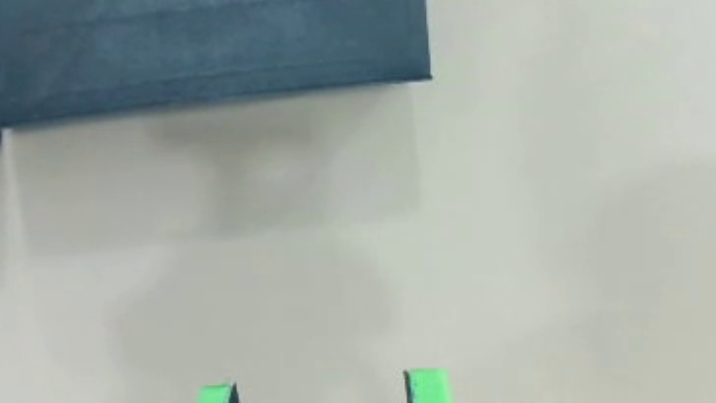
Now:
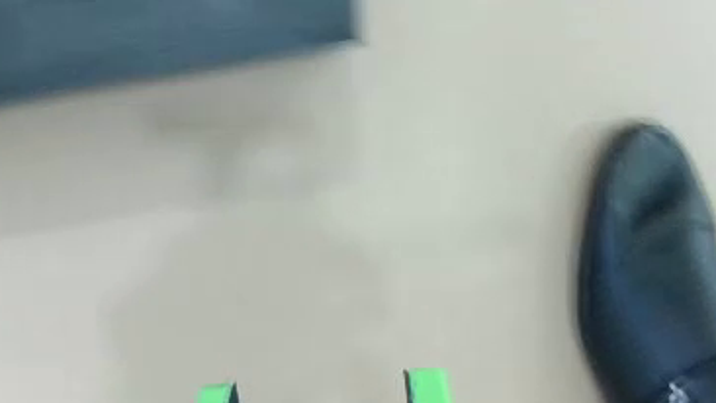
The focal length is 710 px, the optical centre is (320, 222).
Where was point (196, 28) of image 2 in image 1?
[265, 55]
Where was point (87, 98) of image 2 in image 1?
[146, 117]
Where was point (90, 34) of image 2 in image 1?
[159, 55]
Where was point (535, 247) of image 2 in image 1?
[579, 281]
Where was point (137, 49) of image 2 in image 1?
[205, 73]
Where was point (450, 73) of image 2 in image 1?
[505, 107]
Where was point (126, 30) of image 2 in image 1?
[194, 53]
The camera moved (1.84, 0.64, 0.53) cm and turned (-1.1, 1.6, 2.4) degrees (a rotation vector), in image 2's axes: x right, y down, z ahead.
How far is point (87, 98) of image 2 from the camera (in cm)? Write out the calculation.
In image 1: (146, 117)
Lens distortion: too large to triangulate
Depth ≈ 36.4 cm
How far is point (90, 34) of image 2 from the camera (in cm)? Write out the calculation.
In image 1: (159, 55)
Lens distortion: too large to triangulate
Depth ≈ 30.0 cm
